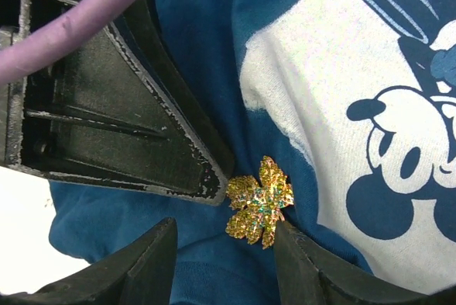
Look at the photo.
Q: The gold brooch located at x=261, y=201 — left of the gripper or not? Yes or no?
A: No
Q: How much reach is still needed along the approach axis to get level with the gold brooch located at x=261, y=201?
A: Projected onto the approach axis, the distance from the fingertips to the gold brooch located at x=261, y=201 comes to 1.9 cm.
